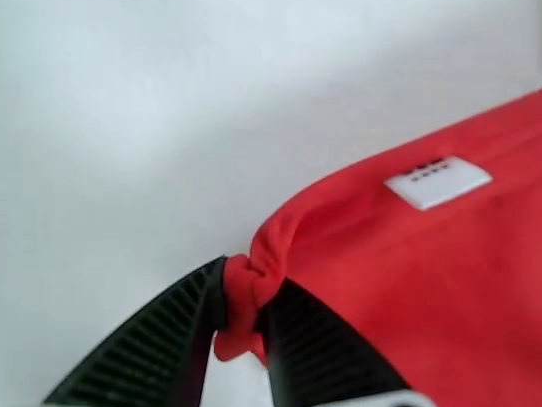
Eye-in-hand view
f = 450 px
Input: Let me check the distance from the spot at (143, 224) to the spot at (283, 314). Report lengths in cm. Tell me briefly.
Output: 7 centimeters
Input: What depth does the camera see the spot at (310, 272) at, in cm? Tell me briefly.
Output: 15 centimeters from the camera.
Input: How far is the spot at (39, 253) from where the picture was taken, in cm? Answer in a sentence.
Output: It's 16 centimeters away.
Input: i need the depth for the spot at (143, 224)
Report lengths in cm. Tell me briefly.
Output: Looks like 16 centimeters.
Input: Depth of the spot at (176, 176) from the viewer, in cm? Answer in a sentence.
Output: That's 16 centimeters.
